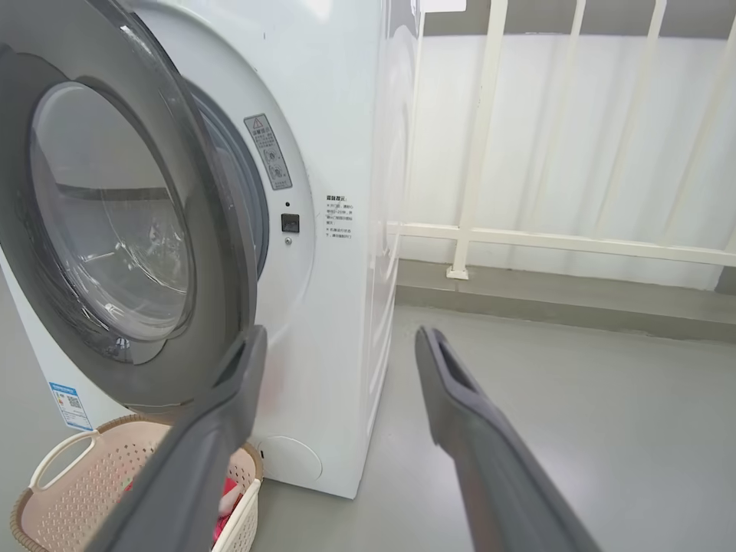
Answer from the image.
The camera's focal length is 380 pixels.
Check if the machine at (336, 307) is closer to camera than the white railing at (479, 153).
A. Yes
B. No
A
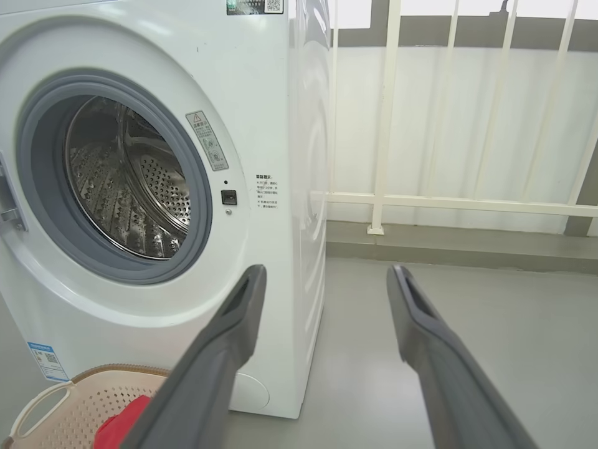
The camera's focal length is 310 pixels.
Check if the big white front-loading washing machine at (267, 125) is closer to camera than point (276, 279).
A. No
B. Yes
B
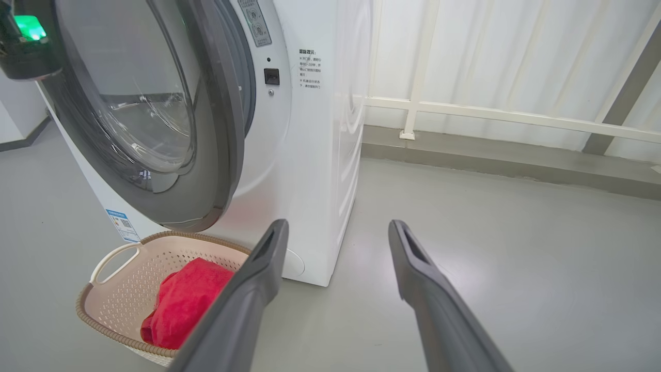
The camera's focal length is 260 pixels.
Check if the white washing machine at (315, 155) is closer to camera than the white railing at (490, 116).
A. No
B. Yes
B
